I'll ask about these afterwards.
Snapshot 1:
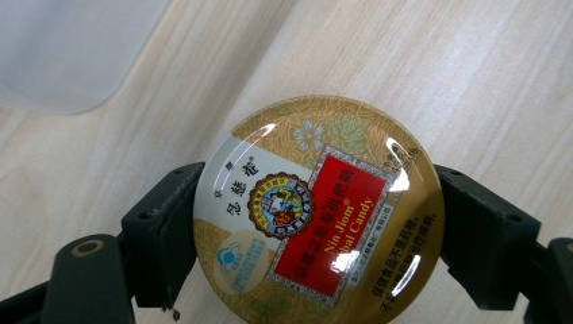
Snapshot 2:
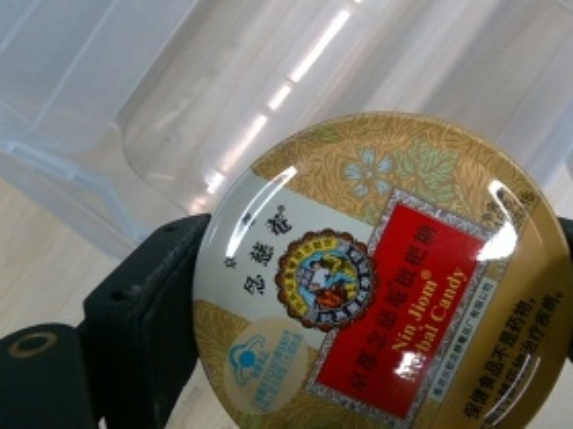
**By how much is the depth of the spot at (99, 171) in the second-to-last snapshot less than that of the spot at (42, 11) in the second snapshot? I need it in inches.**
5.8 inches

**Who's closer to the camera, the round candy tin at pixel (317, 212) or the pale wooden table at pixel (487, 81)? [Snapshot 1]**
the round candy tin

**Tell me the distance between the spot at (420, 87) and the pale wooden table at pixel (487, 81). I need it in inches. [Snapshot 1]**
roughly 1.1 inches

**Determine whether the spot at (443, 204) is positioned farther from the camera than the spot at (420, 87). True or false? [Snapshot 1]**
false

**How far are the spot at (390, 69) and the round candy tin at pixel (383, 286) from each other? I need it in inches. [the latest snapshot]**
roughly 7.5 inches

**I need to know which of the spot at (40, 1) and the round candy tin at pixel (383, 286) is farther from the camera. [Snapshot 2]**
the spot at (40, 1)

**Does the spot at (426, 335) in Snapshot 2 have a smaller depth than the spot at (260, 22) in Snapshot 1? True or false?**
true

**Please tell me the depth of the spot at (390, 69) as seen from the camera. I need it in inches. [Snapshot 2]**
roughly 9.4 inches

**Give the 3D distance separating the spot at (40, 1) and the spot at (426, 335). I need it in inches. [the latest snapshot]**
roughly 11.6 inches

